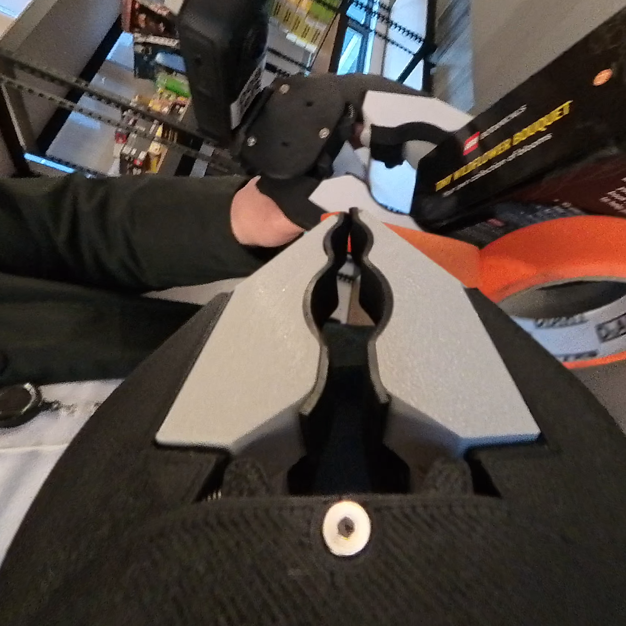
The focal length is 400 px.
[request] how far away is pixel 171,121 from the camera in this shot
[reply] 1.544 m
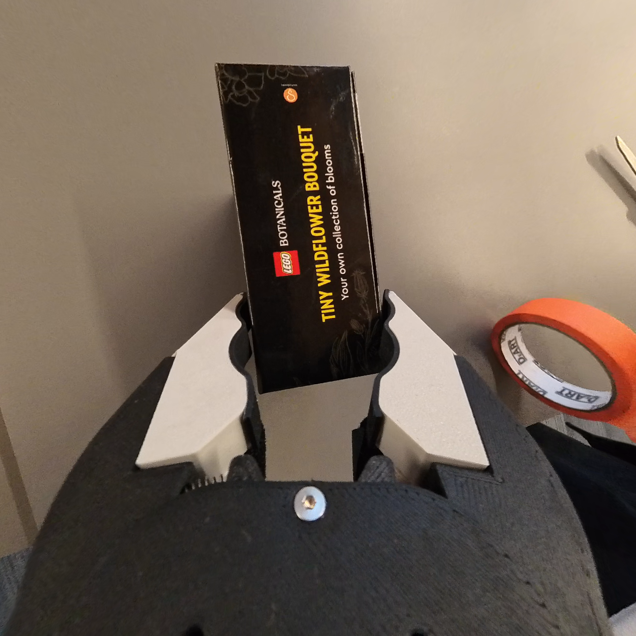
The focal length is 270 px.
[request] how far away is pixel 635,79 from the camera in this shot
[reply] 0.295 m
